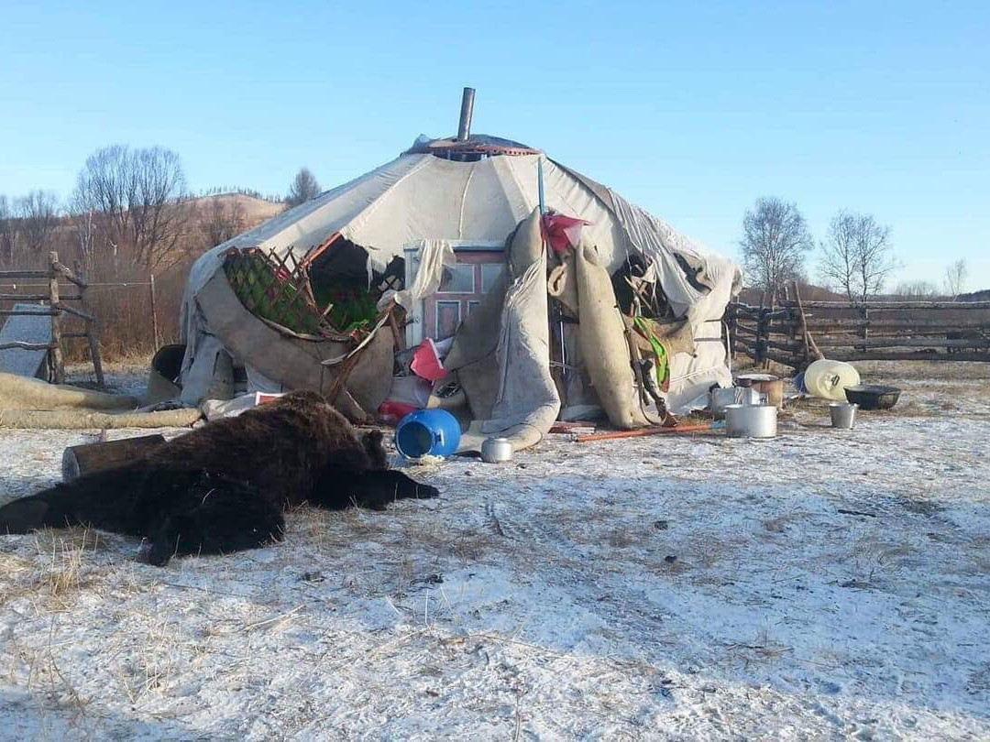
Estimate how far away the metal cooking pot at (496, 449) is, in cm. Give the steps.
Endpoints: (480, 450), (512, 450)
Real size ≈ 19.6 cm
Apparent size = 512 - 480 = 32 px
Focal length ≈ 930 px
Depth = focal length · real size / apparent size = 930 · 19.6 / 32 = 569.6 cm
